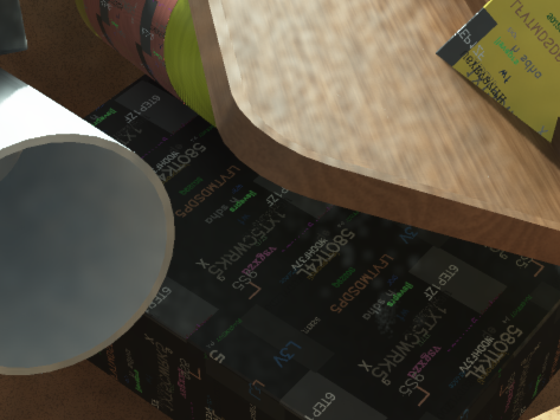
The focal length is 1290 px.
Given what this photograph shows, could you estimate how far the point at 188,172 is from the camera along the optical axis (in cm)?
54.5

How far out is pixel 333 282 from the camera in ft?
1.649

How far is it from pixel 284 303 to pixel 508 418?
10.6cm

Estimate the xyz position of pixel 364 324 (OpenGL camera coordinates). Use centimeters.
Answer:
(3.2, -4.4, -48.8)

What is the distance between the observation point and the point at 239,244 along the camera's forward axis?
517 mm

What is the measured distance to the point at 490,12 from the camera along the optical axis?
480 mm

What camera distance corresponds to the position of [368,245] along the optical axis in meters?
0.516

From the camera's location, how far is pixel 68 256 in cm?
49.2

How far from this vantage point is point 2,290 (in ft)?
1.586

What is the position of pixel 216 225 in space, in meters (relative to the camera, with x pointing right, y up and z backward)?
(-0.026, -0.006, -0.524)

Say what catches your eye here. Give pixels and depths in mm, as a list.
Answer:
- cup (18, 224): 513 mm
- tray (374, 81): 443 mm

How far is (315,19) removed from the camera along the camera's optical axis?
1.533ft
